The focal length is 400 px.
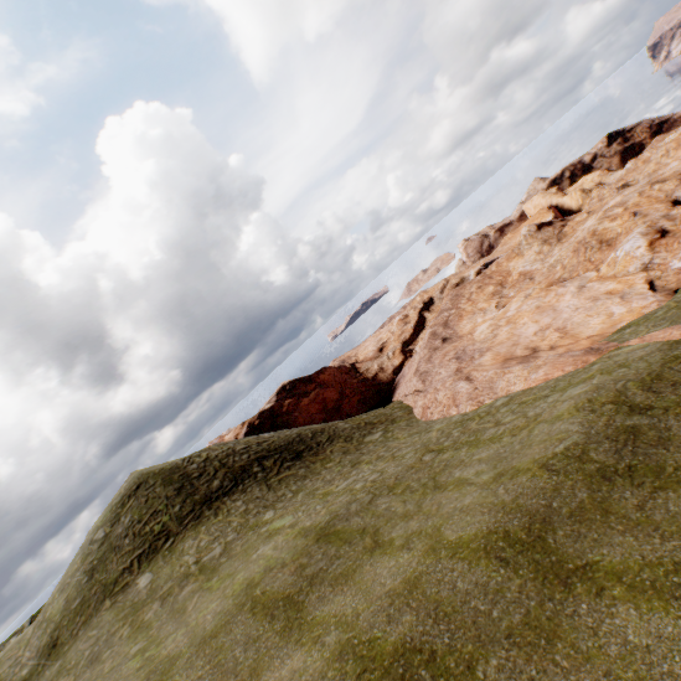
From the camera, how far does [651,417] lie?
420 inches

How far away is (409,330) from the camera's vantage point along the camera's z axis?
59309 millimetres

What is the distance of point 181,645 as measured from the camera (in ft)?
41.6

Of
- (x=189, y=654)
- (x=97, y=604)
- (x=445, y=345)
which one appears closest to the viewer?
(x=189, y=654)

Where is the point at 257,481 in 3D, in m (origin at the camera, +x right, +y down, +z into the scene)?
(-5.27, 9.02, 25.40)

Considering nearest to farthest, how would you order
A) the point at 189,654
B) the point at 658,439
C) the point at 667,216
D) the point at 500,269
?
1. the point at 658,439
2. the point at 189,654
3. the point at 667,216
4. the point at 500,269

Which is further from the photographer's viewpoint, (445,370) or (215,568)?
(445,370)

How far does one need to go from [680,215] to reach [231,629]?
99.9ft

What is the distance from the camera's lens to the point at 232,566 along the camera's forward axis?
57.6ft

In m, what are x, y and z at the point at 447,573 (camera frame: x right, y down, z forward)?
(2.34, 5.11, 8.71)

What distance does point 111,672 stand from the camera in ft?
47.8

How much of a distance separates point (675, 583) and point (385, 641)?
16.7 ft

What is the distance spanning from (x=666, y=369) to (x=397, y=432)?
52.5 feet

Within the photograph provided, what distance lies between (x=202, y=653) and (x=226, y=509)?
12889mm

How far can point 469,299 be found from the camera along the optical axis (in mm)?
44523

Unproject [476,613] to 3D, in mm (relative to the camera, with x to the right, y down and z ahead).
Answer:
(2558, 5114, 7461)

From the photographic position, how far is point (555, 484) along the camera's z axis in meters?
9.75

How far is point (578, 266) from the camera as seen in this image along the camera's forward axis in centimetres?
2958

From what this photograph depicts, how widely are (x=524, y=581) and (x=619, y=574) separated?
162 centimetres

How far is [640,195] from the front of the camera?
28.2 metres

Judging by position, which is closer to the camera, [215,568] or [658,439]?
[658,439]

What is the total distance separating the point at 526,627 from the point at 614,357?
12.5m

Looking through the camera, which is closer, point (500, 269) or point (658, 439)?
point (658, 439)
